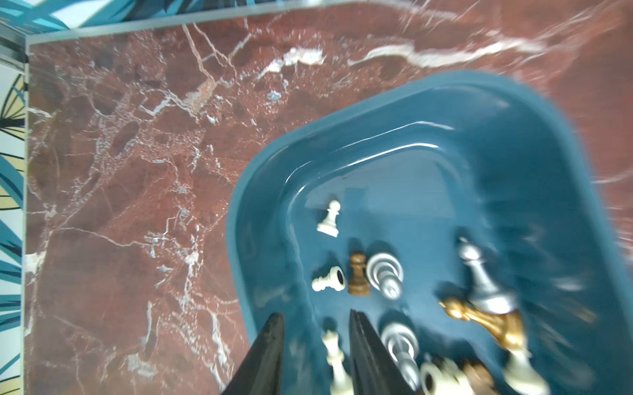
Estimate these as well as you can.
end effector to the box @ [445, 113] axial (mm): 64
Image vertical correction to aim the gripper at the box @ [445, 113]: up
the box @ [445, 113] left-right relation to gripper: right
